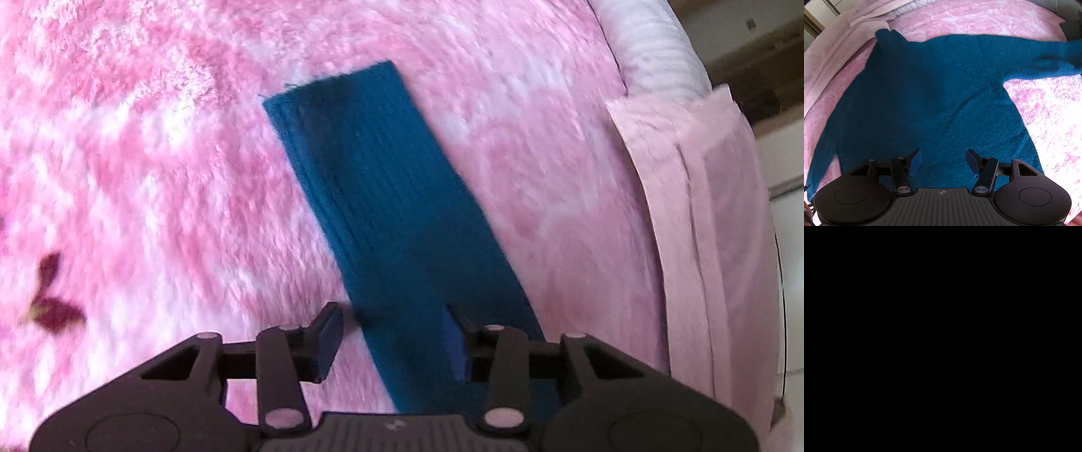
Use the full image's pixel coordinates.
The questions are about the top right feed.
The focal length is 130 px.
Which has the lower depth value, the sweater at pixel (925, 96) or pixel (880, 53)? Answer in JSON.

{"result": "sweater at pixel (925, 96)"}

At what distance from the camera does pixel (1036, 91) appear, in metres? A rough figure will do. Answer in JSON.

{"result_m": 0.22}

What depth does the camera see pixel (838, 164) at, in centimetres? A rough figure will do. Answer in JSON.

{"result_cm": 26}

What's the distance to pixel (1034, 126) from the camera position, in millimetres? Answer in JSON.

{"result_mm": 197}

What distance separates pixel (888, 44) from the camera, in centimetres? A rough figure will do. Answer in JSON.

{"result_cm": 32}

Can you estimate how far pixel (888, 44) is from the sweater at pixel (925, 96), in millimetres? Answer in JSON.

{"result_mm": 213}

